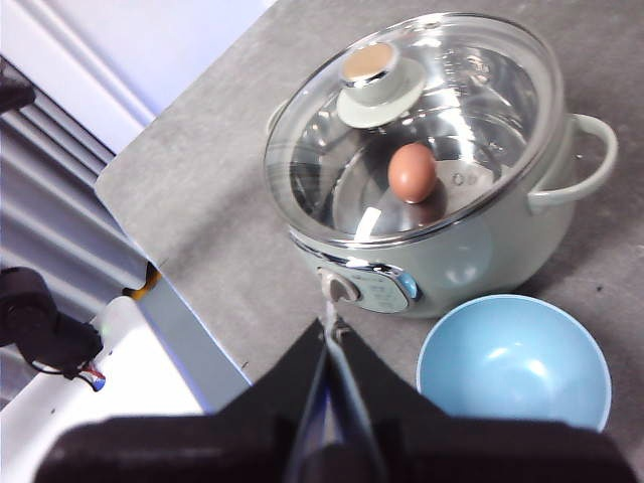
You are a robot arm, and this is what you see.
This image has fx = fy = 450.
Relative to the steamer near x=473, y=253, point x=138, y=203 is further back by 401 millimeters.
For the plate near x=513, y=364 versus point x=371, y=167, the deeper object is point x=371, y=167.
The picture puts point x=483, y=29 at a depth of 363 millimeters.
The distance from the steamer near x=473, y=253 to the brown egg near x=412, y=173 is 101 millimeters.
